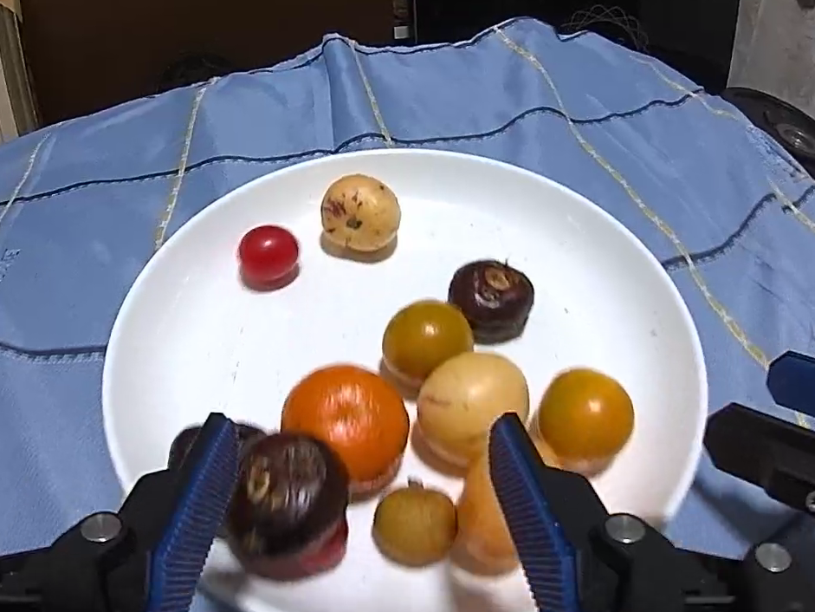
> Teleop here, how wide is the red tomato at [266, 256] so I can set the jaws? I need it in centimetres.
3.0 cm
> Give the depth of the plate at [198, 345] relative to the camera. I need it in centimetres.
24.0 cm
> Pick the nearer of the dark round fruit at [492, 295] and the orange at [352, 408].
The orange
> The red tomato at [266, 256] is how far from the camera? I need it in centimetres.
25.4 cm
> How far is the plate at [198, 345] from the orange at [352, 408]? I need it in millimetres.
98 mm
